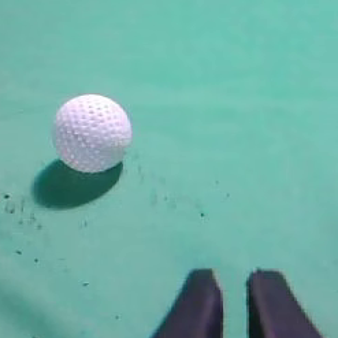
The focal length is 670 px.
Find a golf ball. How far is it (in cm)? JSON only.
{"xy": [92, 132], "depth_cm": 32.4}
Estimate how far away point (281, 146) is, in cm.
35.6
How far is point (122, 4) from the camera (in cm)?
49.5
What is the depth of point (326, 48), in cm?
43.2
